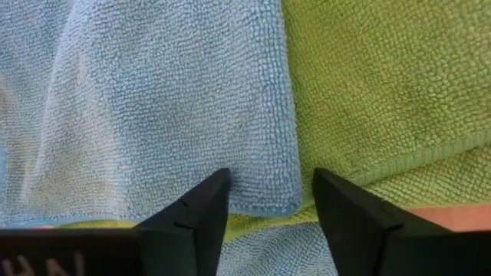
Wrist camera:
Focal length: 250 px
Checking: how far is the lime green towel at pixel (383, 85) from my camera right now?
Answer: 0.091 metres
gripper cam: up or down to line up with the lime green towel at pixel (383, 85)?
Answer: up
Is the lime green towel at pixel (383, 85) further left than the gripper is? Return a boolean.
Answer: false
